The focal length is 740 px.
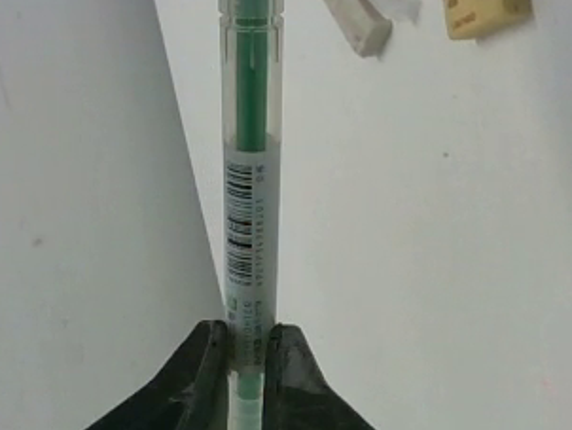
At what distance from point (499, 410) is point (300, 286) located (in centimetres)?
19.1

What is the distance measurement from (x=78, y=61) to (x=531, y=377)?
55.9cm

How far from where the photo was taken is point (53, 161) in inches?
26.84

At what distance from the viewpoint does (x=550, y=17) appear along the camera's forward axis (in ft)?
0.845

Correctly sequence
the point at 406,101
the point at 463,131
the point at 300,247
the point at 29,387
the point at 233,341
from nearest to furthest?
the point at 233,341
the point at 463,131
the point at 406,101
the point at 300,247
the point at 29,387

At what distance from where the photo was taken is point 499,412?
0.309m

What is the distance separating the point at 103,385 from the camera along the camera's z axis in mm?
643

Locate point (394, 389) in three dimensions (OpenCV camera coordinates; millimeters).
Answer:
(57, 92, 385)

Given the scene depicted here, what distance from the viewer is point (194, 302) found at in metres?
0.689

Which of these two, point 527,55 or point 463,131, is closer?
point 527,55

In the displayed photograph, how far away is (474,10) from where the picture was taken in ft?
0.898

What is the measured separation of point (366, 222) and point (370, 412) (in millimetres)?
110

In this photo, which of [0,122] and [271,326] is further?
[0,122]

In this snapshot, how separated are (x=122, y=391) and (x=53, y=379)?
2.35 inches

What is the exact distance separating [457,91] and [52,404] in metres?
0.470

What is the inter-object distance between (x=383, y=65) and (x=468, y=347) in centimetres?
13.7

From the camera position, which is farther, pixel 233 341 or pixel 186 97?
pixel 186 97

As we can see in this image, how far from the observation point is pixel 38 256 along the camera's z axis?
655 millimetres

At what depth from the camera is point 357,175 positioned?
0.391 metres

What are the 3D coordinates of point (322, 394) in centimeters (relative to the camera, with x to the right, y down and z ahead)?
(0.5, 2.5, 10.3)

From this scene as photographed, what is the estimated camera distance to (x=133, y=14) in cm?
74.6

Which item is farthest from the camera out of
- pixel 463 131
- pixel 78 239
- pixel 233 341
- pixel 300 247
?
pixel 78 239

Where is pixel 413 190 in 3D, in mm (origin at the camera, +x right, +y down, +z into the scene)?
(59, -11, 345)
